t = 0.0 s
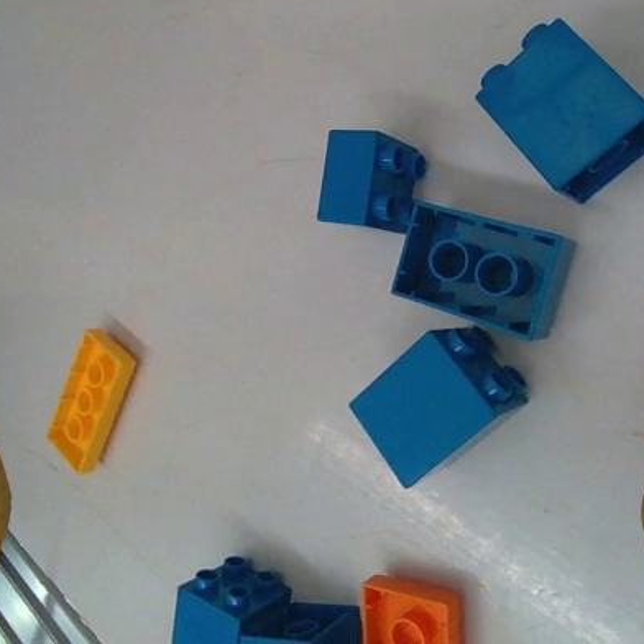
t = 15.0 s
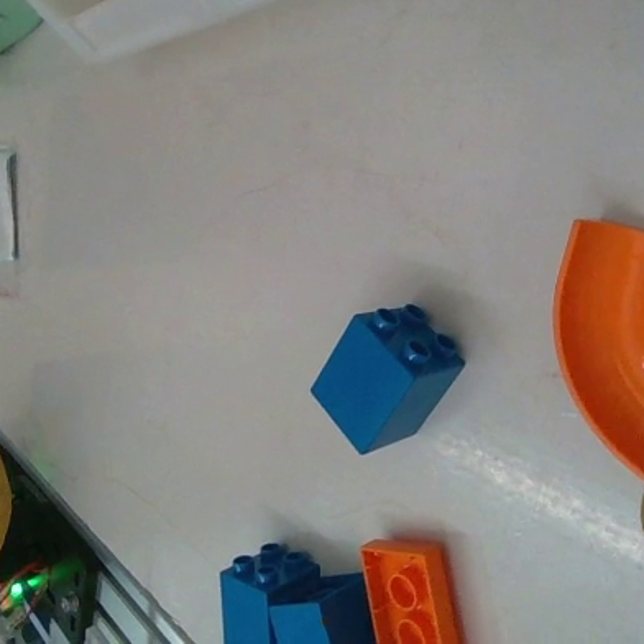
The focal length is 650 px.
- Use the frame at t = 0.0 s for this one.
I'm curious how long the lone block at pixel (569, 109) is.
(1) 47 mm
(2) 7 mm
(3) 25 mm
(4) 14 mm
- (1) 47 mm
